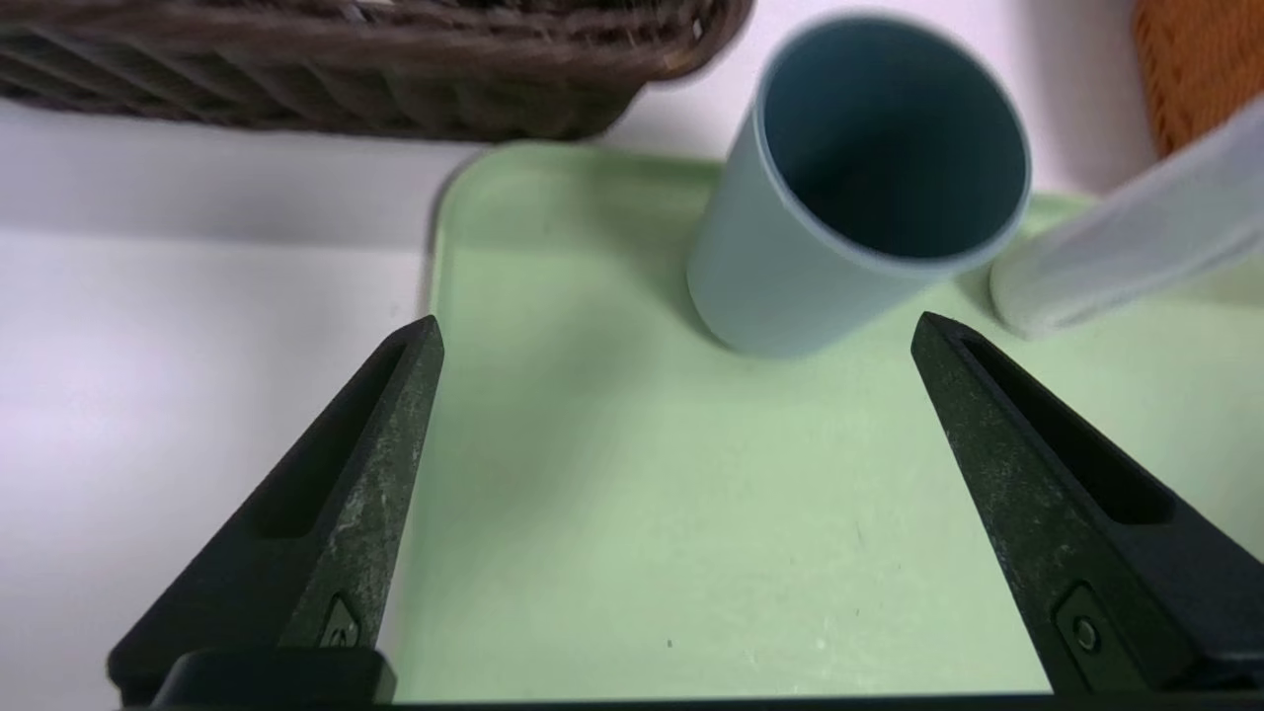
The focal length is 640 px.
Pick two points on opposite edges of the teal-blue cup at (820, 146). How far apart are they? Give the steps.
Physical span: about 6.9 cm
Opposite edges: (773, 57), (904, 302)
Span in pixels = sqrt((904 - 773)^2 + (302 - 57)^2) = 278 px
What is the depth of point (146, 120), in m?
0.249
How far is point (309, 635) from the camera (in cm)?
6.8
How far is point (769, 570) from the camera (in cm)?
22.5
